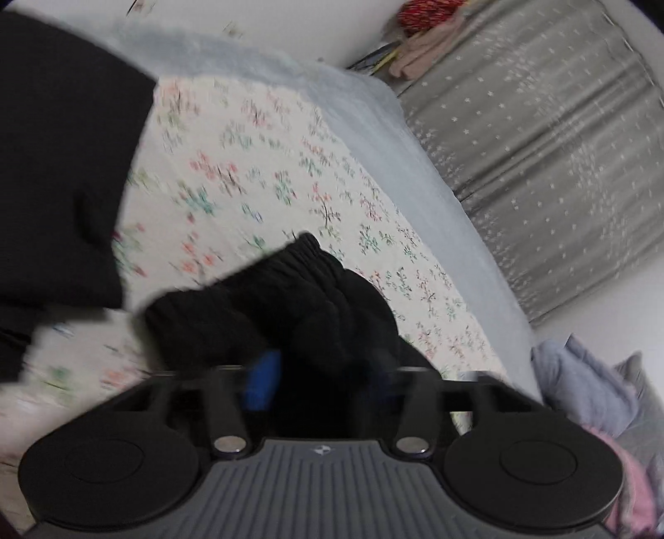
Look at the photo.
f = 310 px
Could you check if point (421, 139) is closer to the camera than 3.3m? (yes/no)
yes

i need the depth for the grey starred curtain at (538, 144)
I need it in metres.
1.53m

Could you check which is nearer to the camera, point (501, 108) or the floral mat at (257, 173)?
the floral mat at (257, 173)

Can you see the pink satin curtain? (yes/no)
no

